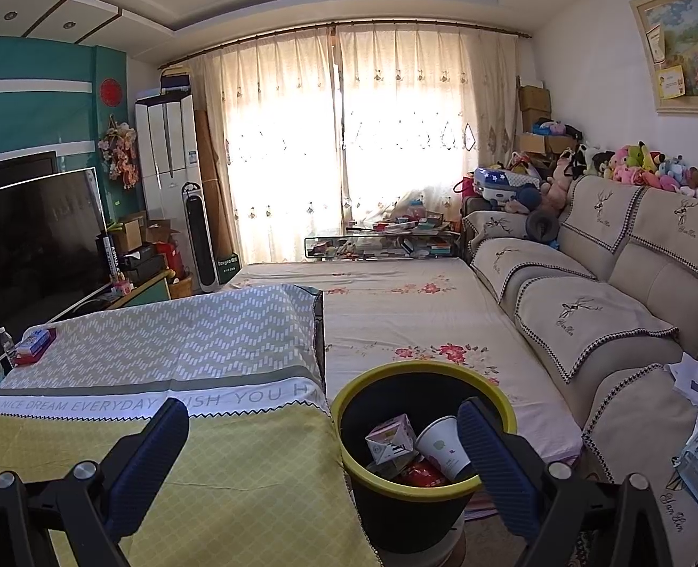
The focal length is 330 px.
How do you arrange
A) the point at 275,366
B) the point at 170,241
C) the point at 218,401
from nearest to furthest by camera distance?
the point at 218,401 → the point at 275,366 → the point at 170,241

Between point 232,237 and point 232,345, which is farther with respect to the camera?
point 232,237

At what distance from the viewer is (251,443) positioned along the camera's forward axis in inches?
11.14

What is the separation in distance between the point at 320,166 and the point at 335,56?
1061 mm

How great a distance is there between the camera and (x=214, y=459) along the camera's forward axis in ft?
0.85

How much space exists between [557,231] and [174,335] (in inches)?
88.47

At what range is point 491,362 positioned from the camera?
1241 millimetres

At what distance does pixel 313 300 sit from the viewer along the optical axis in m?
0.64

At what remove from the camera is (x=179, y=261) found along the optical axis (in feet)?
7.96

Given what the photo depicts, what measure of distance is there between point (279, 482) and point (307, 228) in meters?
2.86

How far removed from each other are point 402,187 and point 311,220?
0.88m

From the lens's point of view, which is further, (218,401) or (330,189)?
(330,189)

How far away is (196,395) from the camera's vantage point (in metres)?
0.35

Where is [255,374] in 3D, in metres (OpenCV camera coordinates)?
(-0.119, 0.115, 0.394)

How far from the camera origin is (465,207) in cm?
244.8

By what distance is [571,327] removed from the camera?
3.126 feet

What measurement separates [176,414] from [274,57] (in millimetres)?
3200

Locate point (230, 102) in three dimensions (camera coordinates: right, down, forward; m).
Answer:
(-1.056, -1.720, 2.590)

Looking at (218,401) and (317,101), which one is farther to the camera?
(317,101)

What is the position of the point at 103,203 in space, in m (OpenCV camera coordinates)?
(-1.851, -0.667, 1.948)

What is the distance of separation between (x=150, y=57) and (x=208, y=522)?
3555 mm

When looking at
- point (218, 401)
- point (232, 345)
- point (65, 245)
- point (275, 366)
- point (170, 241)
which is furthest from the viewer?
point (170, 241)

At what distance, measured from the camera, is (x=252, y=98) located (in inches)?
101.44
